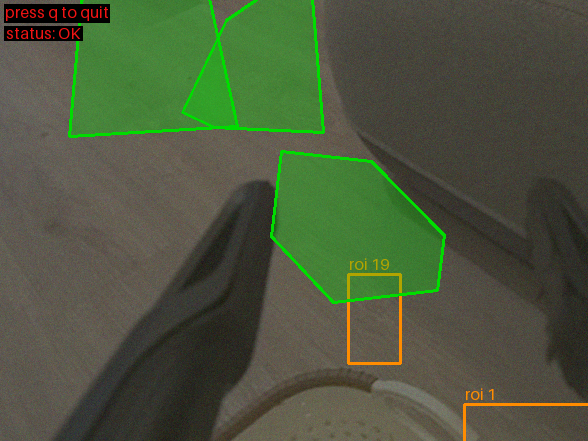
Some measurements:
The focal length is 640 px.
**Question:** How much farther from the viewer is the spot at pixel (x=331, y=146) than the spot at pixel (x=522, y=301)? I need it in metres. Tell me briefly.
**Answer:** The gap is 0.258 meters.

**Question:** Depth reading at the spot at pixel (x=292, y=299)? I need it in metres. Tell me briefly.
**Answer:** Around 0.739 meters.

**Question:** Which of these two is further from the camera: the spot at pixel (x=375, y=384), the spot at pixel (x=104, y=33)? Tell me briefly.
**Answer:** The spot at pixel (x=104, y=33) is deeper.

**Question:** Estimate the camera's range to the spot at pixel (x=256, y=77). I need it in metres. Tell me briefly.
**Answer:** Around 1.099 meters.

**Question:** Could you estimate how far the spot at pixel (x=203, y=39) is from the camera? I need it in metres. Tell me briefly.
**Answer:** Approximately 1.242 meters.

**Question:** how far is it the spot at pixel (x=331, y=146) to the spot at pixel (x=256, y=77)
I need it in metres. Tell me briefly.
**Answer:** I'd say 0.258 meters.

